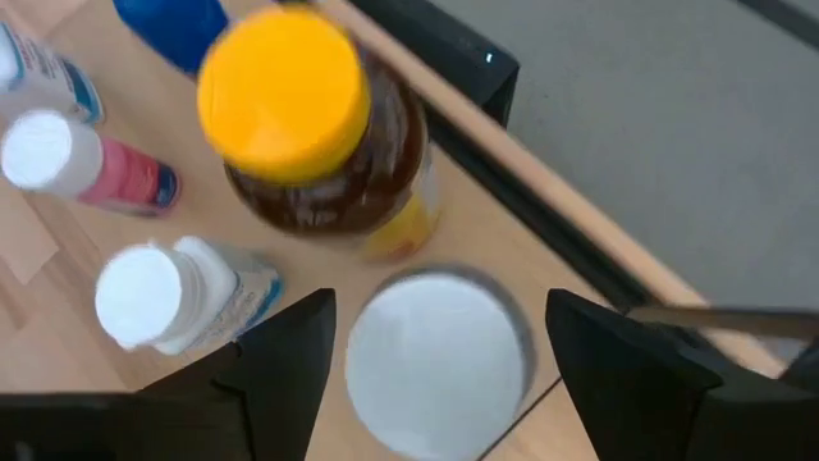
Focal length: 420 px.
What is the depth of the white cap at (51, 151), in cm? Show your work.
Physical size ≈ 3.7 cm
Edges: (44, 191), (59, 114)
Size in the image = √((59 - 44)² + (191 - 114)²) = 78 px
Depth = focal length × physical size / size in the image = 420 × 3.7 / 78 = 19.9 cm
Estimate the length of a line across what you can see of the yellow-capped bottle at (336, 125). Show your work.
Physical size ≈ 6.5 cm
Edges: (253, 209), (391, 71)
Size in the image = √((391 - 253)² + (209 - 71)²) = 195 px
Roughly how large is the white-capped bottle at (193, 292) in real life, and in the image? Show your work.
Physical size ≈ 8.9 cm
Edges: (96, 310), (279, 278)
Size in the image = √((279 - 96)² + (310 - 278)²) = 186 px
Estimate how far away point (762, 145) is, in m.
1.04
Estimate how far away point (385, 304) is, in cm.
12.0
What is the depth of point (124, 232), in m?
0.27
